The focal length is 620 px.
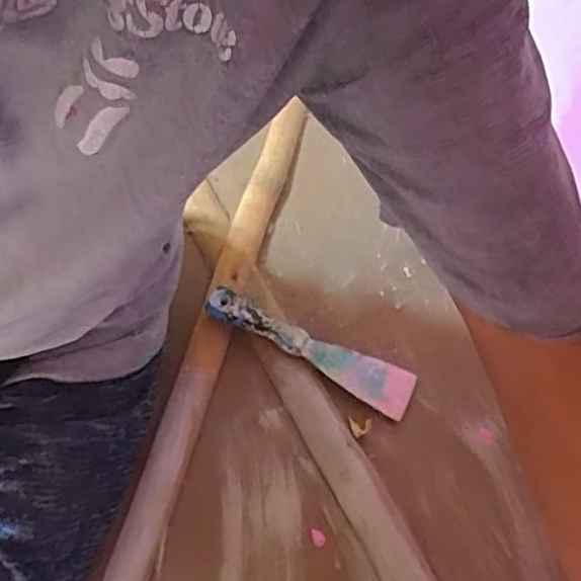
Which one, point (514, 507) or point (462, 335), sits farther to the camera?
point (462, 335)

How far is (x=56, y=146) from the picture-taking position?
0.951ft

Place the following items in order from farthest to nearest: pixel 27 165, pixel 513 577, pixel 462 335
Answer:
pixel 462 335
pixel 513 577
pixel 27 165

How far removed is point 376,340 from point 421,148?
1.280ft

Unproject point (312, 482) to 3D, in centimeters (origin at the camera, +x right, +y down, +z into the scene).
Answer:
(1.9, 16.5, 53.2)

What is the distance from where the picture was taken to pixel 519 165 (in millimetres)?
212

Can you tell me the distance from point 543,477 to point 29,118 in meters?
0.27

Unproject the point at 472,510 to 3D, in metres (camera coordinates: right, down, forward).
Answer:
(0.154, 0.186, 0.522)

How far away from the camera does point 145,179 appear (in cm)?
26.4

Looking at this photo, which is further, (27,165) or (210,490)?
(210,490)

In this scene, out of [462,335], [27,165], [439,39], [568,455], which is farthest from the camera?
[462,335]

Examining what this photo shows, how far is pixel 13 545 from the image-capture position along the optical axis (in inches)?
16.26

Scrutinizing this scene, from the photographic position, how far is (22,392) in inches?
17.30

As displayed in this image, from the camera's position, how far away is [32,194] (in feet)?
1.04

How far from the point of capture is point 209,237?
635 mm

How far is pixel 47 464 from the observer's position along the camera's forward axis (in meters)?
0.43

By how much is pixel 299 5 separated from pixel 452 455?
444mm

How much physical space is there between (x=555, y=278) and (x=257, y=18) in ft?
0.46

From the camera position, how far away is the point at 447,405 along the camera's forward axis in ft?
1.84

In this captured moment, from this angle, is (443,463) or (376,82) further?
(443,463)

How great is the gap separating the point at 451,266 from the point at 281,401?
0.34m

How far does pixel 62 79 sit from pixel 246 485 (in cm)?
37.8

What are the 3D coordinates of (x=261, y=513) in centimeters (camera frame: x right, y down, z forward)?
(-2.4, 18.9, 52.2)
